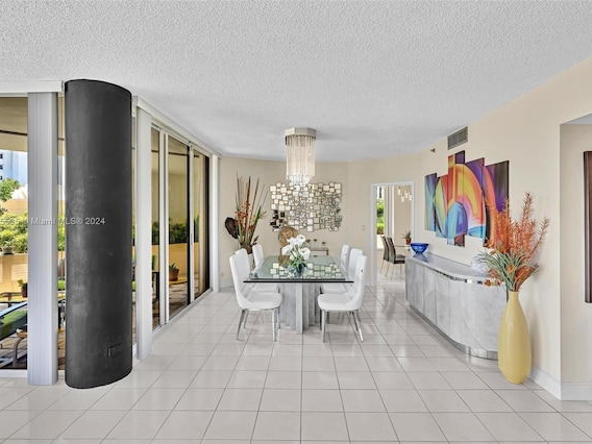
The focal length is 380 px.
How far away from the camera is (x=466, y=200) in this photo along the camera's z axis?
4650mm

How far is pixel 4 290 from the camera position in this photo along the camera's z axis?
349 cm

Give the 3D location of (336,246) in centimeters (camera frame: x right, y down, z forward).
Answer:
(88, 54, 821)

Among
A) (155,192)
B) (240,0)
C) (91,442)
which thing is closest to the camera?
(240,0)

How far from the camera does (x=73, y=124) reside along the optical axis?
3.03 metres

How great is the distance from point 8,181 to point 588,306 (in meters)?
5.03

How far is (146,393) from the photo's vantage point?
10.3 ft

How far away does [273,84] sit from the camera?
3277mm

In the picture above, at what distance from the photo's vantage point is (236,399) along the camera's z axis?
3.00 metres

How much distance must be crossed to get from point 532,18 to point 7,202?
426cm

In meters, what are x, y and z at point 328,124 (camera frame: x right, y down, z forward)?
(0.42, -1.23, 4.73)

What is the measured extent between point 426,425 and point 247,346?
2179mm

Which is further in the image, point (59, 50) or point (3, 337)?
point (3, 337)

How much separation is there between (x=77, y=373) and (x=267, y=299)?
2055 millimetres

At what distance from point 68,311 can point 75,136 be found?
4.62 ft

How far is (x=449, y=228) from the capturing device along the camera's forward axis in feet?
17.0

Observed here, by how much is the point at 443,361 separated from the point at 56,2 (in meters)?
4.14

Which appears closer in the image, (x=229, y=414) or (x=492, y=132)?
(x=229, y=414)

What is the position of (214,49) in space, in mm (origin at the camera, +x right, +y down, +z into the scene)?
(-555, -1175, 2576)

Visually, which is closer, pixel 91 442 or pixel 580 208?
pixel 91 442

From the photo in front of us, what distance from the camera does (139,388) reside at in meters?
3.23

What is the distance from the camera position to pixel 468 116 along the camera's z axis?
4256 millimetres

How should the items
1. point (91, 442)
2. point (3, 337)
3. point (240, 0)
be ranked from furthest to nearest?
point (3, 337) > point (91, 442) > point (240, 0)
